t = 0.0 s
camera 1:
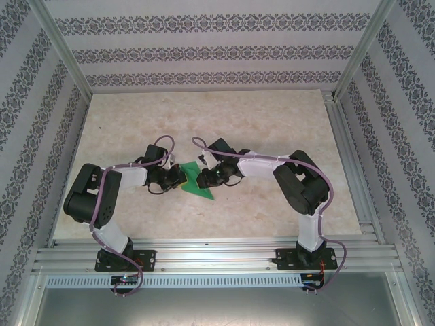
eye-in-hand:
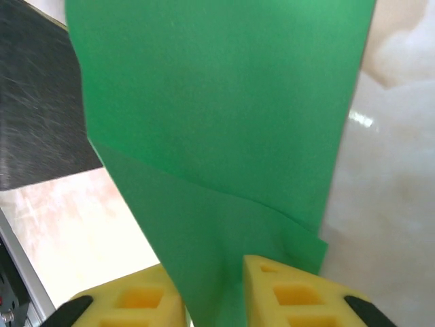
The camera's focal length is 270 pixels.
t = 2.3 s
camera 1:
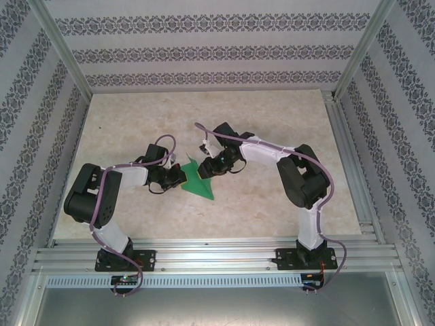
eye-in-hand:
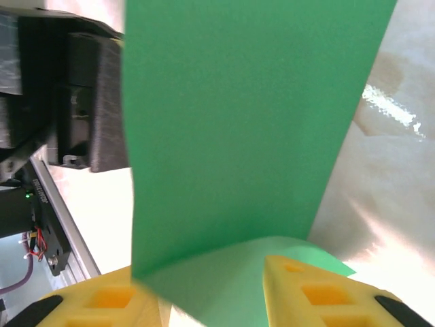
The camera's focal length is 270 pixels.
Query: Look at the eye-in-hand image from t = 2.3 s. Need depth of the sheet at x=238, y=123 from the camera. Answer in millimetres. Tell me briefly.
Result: Depth: 88 millimetres.
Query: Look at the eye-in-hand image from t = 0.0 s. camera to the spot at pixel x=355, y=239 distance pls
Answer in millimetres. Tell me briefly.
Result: Roughly 85 millimetres.
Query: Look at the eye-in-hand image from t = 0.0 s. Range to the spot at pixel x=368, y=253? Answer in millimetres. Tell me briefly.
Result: Its depth is about 83 millimetres.
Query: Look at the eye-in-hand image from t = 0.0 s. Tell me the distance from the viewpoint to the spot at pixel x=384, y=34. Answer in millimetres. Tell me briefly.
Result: The spot at pixel x=384, y=34 sits about 74 millimetres away.
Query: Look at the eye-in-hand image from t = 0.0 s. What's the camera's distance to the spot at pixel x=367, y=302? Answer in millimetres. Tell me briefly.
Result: Roughly 61 millimetres.
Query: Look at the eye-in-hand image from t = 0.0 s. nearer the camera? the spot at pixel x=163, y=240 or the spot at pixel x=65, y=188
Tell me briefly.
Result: It looks like the spot at pixel x=163, y=240 is nearer.
